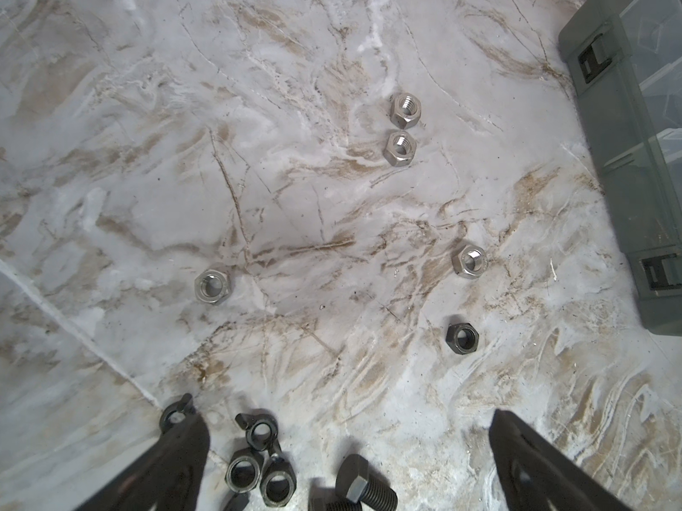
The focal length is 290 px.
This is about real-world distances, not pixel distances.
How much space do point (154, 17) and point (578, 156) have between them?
39.2cm

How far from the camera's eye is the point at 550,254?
0.821ft

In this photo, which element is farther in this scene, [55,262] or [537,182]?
[537,182]

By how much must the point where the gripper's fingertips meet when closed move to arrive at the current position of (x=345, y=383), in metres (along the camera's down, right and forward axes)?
(0.033, 0.001, 0.116)

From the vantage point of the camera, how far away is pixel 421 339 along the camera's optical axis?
0.221 metres

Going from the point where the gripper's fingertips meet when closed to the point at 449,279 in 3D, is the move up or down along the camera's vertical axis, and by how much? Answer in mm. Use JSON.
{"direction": "up", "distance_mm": 36}

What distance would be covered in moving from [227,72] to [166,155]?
82mm

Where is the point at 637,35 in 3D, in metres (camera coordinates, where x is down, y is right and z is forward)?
(-0.199, 0.288, 0.278)

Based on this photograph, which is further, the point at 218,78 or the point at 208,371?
the point at 218,78

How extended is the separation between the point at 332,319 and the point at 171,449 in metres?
0.144

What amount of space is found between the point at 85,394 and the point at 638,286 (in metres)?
0.438

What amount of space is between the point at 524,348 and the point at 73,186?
360 millimetres

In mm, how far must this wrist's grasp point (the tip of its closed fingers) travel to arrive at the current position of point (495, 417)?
49

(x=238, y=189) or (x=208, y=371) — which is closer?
(x=208, y=371)

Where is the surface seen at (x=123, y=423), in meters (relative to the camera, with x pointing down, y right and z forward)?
(0.101, -0.140, 0.186)

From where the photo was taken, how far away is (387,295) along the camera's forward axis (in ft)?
0.735

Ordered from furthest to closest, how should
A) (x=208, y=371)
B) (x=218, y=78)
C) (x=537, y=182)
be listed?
(x=537, y=182), (x=218, y=78), (x=208, y=371)

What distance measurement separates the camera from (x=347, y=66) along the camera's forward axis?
26.1 centimetres

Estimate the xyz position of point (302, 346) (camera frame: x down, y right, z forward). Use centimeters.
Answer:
(6.3, -2.8, 20.9)

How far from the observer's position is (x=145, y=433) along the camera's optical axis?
18.6 cm

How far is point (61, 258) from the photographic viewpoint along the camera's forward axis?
0.661 ft

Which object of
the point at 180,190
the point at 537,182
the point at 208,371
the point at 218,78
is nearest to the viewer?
the point at 208,371

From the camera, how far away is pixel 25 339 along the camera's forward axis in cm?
18.9

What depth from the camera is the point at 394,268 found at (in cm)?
22.9

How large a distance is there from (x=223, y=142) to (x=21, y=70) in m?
0.146

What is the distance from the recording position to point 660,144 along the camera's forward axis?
22.5 centimetres

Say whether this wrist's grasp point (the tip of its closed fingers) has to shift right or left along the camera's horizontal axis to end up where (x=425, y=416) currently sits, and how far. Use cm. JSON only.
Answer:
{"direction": "right", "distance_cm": 6.1}
